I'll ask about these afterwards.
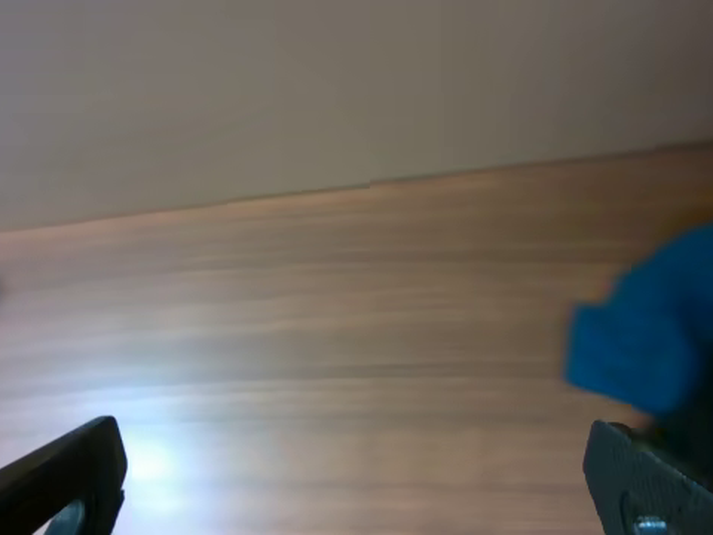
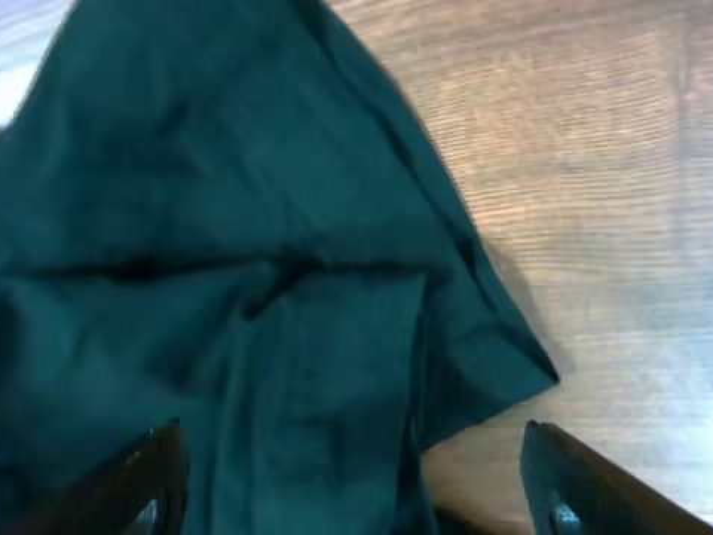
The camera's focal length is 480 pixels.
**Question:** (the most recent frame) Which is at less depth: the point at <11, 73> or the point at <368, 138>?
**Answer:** The point at <368, 138>

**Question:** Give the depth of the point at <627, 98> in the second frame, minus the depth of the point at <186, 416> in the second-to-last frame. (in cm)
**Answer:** -30.1 cm

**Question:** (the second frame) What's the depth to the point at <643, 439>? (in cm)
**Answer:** 22.0 cm

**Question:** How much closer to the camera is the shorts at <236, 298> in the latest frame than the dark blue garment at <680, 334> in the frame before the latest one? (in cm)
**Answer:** 18.7 cm

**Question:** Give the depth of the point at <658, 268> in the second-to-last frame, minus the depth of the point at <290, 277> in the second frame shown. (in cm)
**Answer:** 21.6 cm

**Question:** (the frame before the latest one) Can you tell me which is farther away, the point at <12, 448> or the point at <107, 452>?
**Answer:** The point at <12, 448>

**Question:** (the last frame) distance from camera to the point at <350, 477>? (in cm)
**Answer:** 21.1 cm

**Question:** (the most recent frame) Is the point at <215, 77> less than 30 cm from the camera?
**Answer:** Yes

